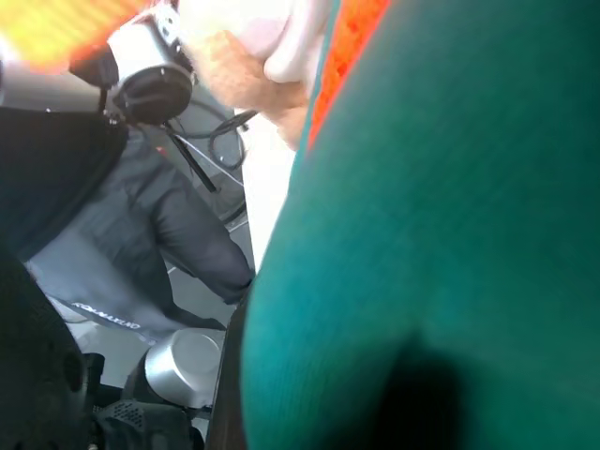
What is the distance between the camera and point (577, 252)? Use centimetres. Depth: 6.4 centimetres.
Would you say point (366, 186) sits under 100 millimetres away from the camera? yes
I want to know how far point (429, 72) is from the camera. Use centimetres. Looks like 7.2 centimetres.
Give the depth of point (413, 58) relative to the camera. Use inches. The depth is 2.9 inches.
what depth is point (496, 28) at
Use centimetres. Estimated at 7.4 centimetres.
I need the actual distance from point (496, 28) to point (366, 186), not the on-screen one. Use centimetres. The distance is about 4.2 centimetres.
